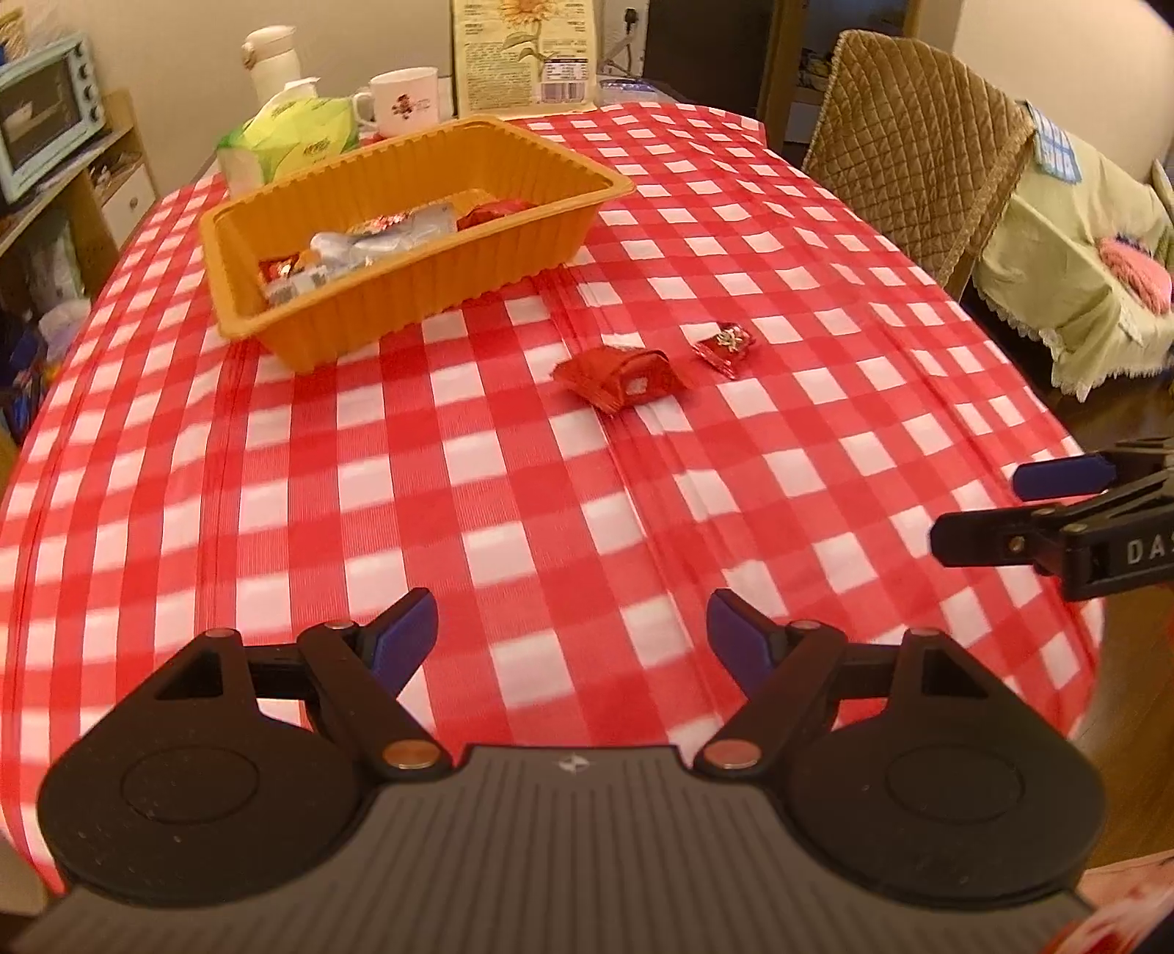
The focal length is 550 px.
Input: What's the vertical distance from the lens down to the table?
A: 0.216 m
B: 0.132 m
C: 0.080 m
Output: A
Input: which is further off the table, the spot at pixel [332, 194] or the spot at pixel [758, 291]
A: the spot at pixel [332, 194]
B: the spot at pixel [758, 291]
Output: A
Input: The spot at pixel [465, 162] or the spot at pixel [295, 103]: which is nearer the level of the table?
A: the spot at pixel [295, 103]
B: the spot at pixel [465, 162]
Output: B
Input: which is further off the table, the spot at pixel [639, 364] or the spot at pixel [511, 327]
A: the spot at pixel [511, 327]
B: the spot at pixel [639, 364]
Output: B
